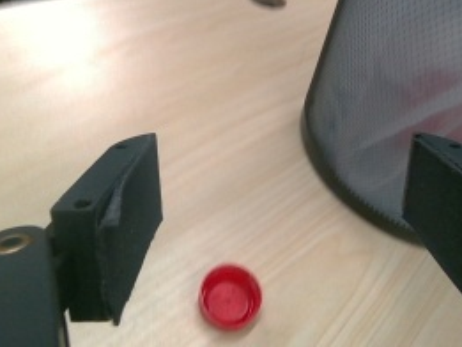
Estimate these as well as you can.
estimated width of the round red plastic bottle cap:
3.3 cm
